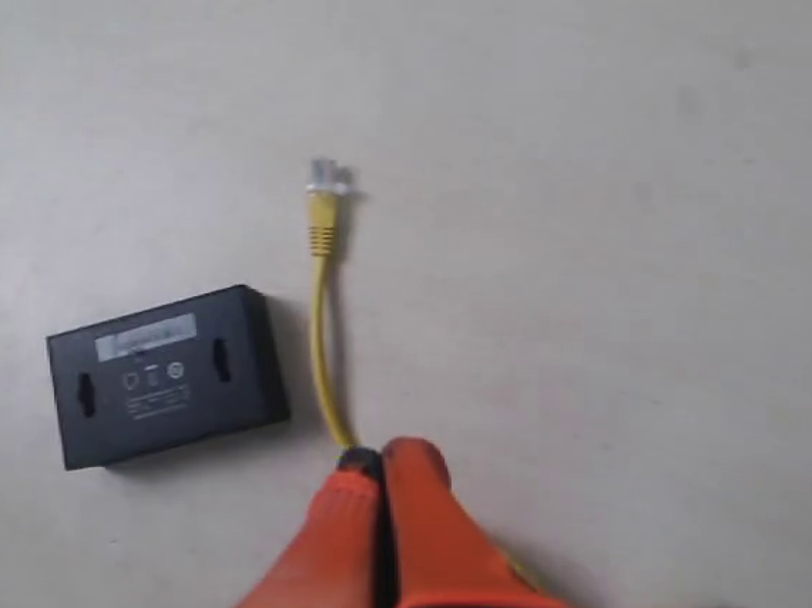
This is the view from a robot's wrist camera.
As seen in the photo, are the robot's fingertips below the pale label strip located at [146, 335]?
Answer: Yes.
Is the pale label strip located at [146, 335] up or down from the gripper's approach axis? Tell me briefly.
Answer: Move down.
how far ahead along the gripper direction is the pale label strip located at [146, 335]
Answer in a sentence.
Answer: Measured along the approach axis, the fingertips are short of the pale label strip located at [146, 335] by 0.148 m.
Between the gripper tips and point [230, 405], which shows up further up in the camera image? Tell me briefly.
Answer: Point [230, 405] is further up in the camera image.
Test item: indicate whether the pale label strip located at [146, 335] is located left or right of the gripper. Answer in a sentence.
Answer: Compared with the jaws, the pale label strip located at [146, 335] is off to the left.
